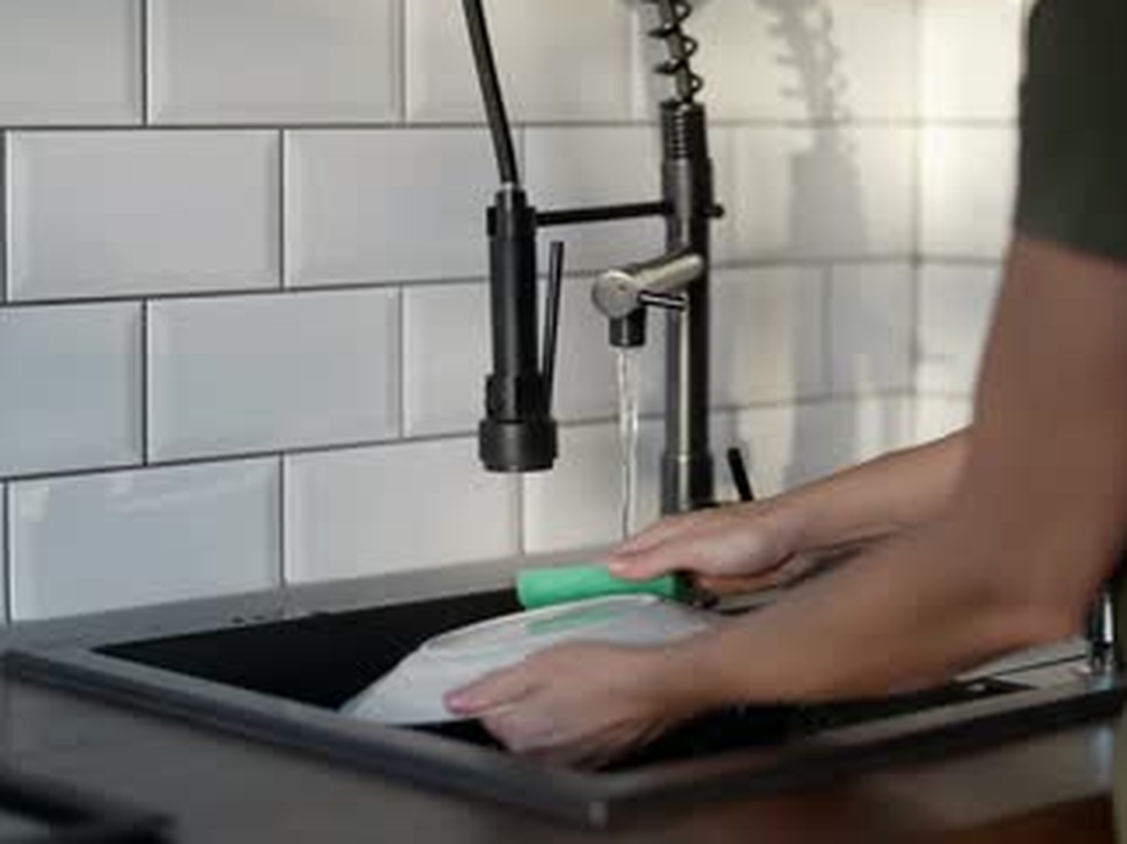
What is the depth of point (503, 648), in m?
1.533
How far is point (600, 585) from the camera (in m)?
1.650
